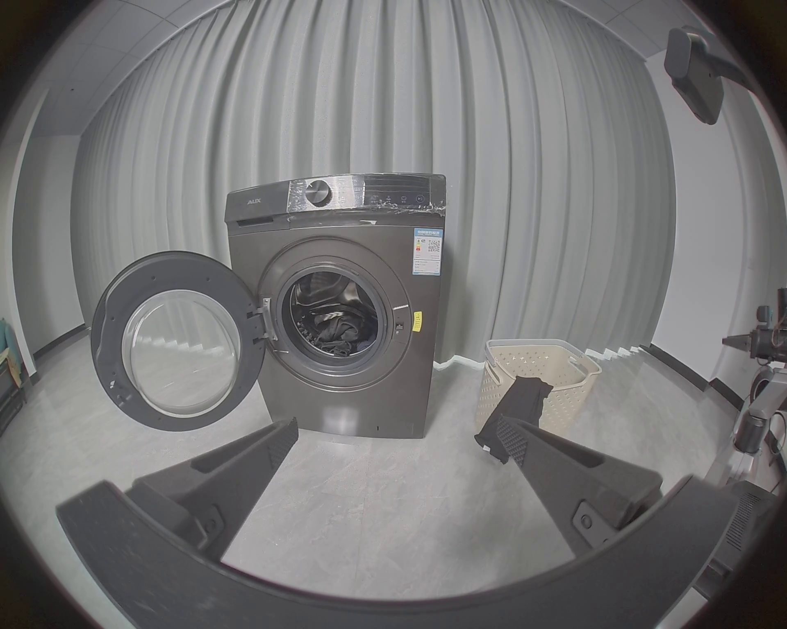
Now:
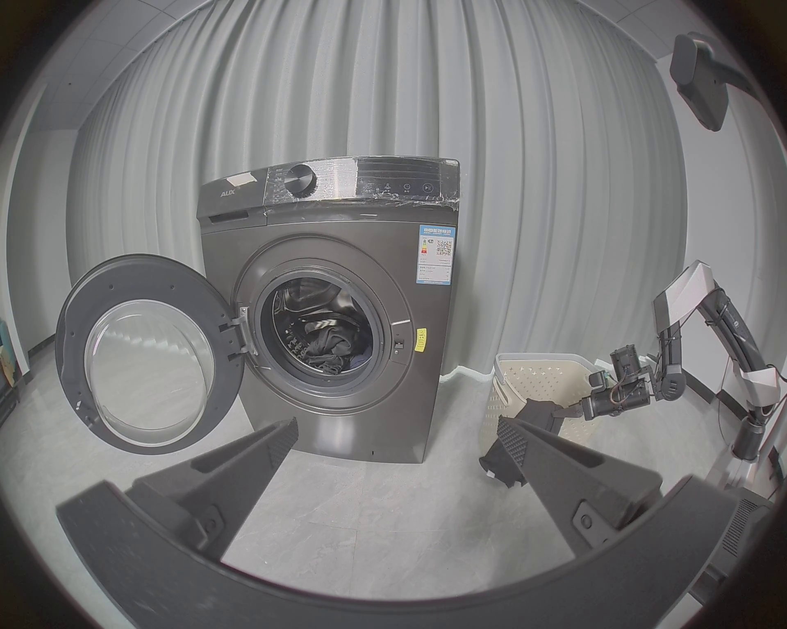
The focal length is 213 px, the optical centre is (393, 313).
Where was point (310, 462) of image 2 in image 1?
[321, 440]
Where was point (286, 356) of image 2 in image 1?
[301, 342]
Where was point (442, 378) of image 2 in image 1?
[438, 365]
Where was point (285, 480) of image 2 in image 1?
[298, 457]
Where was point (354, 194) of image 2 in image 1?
[362, 204]
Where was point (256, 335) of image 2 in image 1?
[277, 322]
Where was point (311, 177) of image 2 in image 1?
[327, 190]
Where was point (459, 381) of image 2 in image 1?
[455, 369]
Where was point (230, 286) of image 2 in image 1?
[255, 280]
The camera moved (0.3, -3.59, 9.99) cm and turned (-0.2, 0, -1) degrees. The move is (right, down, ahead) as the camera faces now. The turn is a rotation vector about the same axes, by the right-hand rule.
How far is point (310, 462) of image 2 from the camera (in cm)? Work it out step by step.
Same point in image 1: (321, 440)
Lens distortion: too large to triangulate
Depth ≈ 60.7 cm
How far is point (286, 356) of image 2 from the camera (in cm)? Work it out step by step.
Same point in image 1: (301, 342)
Lens distortion: too large to triangulate
Depth ≈ 56.3 cm
